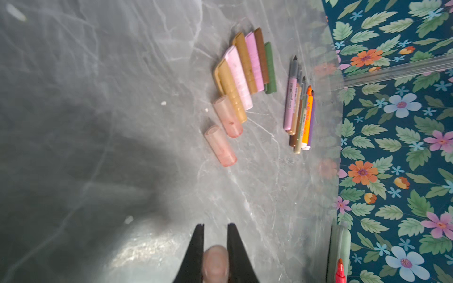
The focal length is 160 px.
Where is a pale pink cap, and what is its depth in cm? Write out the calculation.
Position in the image: (215, 263)
Edge pixels: (202, 264), (228, 264)
Size in pixels = 228 − 202 = 26 px
Real size ≈ 1.1 cm
Distance from the camera = focal length × real size / size in pixels = 160 × 1.1 / 26 = 6.8 cm
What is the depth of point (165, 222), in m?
0.115
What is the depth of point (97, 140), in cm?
8.7
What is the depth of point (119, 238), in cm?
9.5
